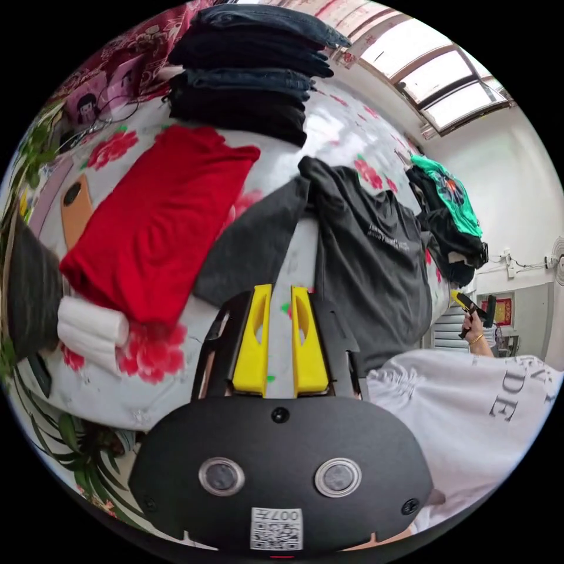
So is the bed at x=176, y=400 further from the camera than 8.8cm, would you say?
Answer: Yep
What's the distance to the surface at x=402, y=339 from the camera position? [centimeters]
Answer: 37.6cm
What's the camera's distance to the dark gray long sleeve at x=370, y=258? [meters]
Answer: 0.355m
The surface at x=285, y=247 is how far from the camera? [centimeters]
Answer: 28.3cm
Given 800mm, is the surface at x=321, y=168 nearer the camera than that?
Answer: Yep
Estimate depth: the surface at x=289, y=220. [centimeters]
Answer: 28.7cm
